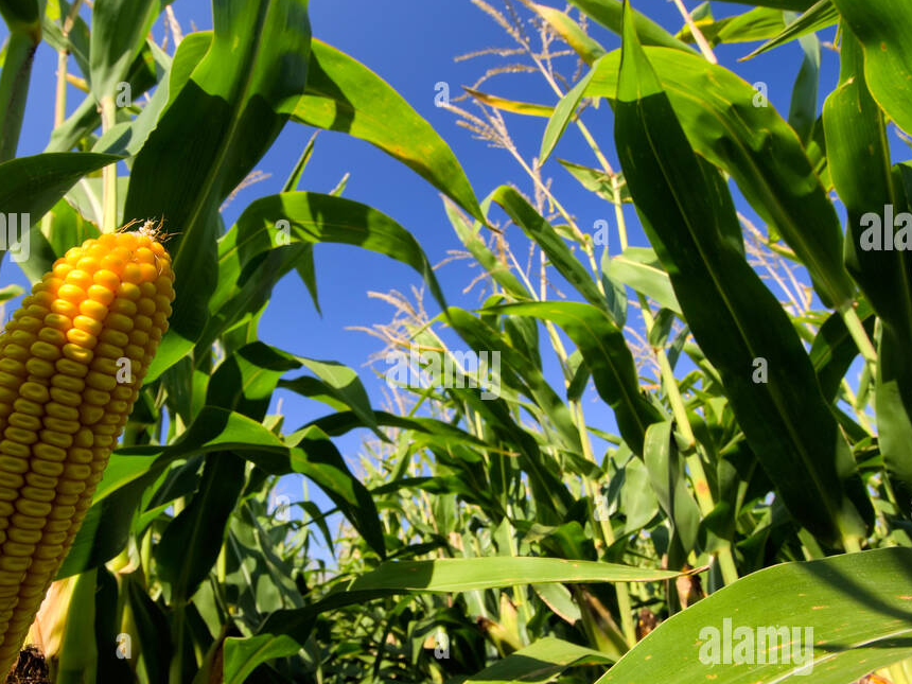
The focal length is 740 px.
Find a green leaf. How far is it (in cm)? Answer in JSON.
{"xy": [736, 310], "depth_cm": 58.6}
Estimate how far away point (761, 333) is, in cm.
58.2
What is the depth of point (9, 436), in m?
0.371
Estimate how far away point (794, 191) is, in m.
0.615
